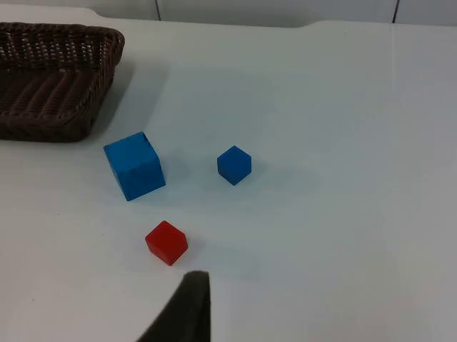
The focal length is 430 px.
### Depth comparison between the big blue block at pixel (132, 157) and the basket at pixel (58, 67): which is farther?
the basket

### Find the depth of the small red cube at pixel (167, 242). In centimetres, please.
approximately 43.1 cm

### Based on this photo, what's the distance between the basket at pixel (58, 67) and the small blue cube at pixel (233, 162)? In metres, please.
approximately 0.339 m

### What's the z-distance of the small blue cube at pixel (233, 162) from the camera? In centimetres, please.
approximately 49.5 cm

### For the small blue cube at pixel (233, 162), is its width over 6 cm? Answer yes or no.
no

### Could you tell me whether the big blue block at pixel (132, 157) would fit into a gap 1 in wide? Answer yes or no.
no

